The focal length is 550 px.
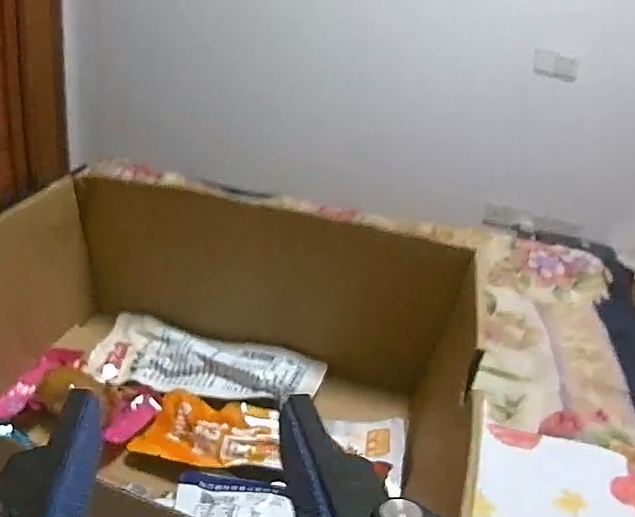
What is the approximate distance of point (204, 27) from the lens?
73.86 inches

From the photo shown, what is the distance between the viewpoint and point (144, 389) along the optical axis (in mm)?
358

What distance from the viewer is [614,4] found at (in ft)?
5.11

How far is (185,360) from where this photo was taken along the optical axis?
390 mm

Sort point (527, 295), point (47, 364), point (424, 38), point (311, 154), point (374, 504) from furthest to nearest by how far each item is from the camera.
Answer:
point (311, 154) > point (424, 38) > point (527, 295) > point (47, 364) > point (374, 504)

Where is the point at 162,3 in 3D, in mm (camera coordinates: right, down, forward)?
(-544, -967, 1856)

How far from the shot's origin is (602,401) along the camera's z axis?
82.9 centimetres

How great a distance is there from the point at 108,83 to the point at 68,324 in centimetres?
192.4

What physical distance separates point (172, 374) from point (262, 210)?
13.3cm

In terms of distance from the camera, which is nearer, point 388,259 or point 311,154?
point 388,259

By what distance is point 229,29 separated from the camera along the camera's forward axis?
73.50 inches

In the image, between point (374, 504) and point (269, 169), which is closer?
point (374, 504)

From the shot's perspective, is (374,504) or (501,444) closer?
(374,504)

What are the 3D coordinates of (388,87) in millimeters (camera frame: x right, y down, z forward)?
(268, -591, 1863)

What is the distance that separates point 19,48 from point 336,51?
110.8 centimetres

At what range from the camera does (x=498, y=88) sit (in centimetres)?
178.7

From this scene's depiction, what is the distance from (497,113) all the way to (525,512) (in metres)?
1.73

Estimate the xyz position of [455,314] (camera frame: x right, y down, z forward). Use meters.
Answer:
(0.089, 0.034, 0.341)

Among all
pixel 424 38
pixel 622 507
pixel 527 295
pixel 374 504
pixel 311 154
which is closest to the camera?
pixel 374 504

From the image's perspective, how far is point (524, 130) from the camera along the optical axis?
6.011 ft

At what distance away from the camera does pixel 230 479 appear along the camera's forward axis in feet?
0.98

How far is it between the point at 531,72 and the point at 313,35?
0.78 m

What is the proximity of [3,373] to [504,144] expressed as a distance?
1.84 m
